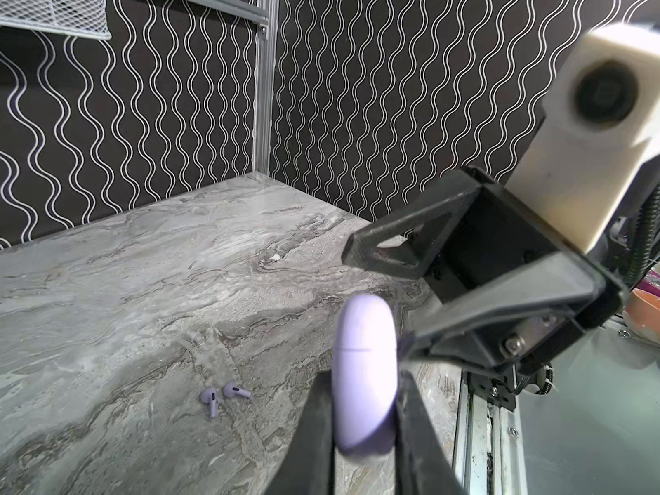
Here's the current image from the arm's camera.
The physical width of the closed lilac charging case near (365, 372) comes out to two centimetres.
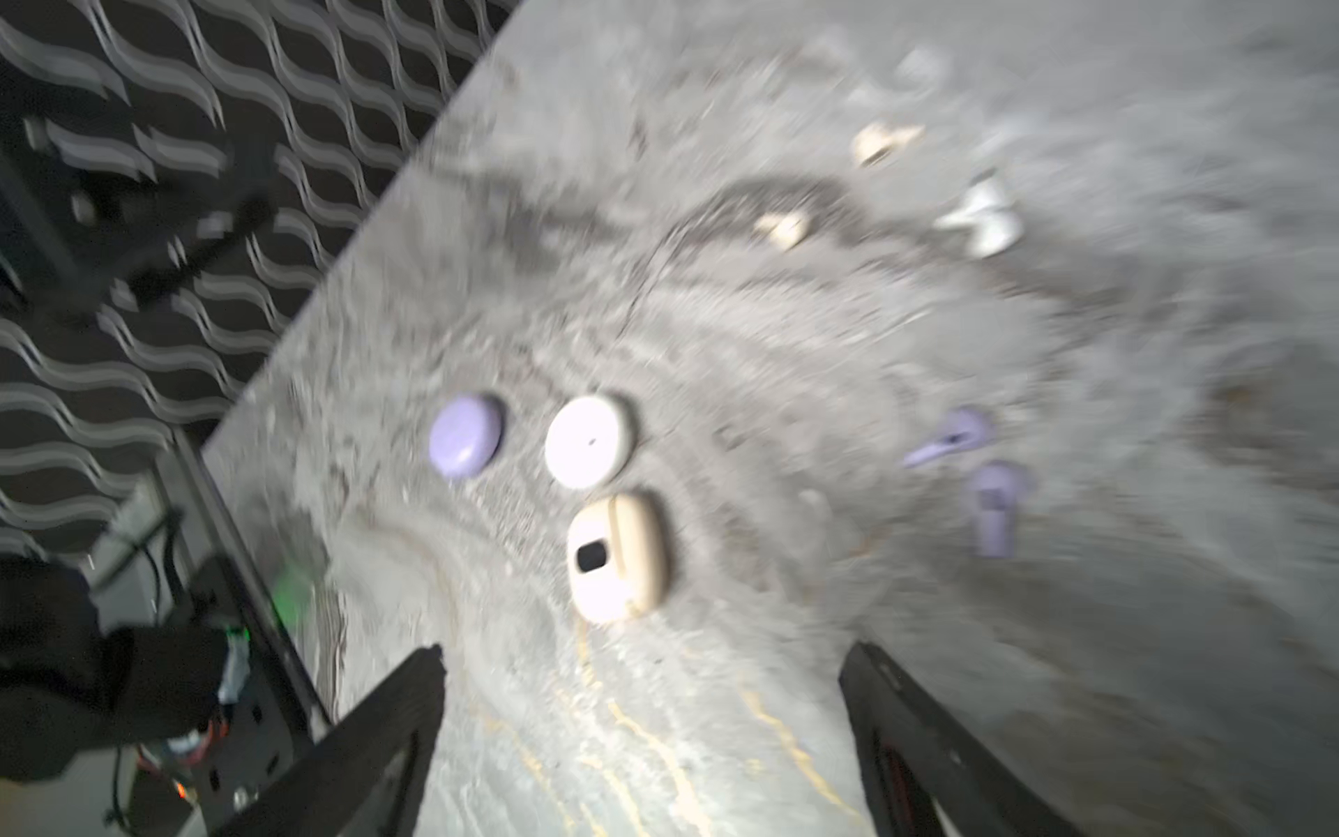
The physical width of the cream case near (618, 555) comes out to five centimetres.
